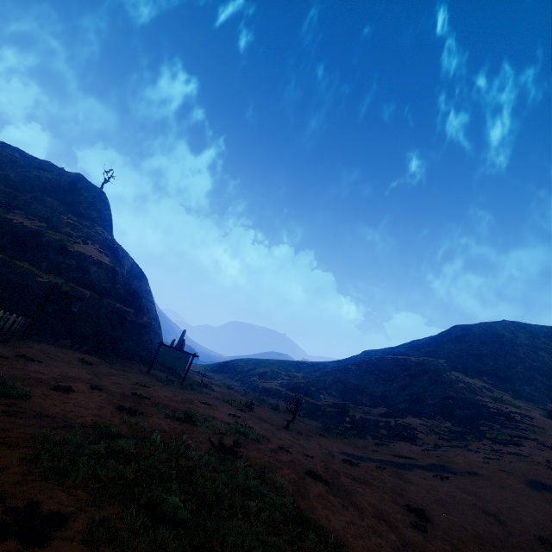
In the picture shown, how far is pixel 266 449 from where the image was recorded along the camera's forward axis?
945 centimetres

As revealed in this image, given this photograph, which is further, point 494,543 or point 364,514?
point 494,543

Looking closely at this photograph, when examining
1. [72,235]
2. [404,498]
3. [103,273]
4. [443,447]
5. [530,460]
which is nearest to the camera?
[404,498]

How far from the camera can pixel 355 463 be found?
11.8m

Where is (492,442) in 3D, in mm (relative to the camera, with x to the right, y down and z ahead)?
(13668, 10516, 17391)

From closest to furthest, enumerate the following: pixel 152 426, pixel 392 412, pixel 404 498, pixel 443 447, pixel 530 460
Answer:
pixel 152 426 → pixel 404 498 → pixel 530 460 → pixel 443 447 → pixel 392 412

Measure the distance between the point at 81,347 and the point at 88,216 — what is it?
28.4 m

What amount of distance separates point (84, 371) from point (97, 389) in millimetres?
3118

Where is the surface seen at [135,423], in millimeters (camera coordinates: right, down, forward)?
(-3737, 3921, 7359)

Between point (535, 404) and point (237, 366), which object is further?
point (237, 366)

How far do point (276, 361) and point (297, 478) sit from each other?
51607 mm

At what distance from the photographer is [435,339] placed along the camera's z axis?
150 feet

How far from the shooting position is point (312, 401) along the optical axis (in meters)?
28.8

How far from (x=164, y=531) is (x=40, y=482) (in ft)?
5.80

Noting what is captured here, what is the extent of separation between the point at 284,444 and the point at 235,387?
2622 centimetres

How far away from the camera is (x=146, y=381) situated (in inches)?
599

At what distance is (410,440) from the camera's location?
63.8 feet

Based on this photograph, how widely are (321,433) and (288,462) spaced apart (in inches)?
468

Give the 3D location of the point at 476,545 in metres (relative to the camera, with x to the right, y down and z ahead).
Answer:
(5.27, 7.09, 7.26)

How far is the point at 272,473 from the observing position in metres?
7.04

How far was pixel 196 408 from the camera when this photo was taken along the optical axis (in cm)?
1239

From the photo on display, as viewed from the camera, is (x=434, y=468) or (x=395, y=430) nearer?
(x=434, y=468)

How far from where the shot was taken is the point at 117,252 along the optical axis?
34.6 meters
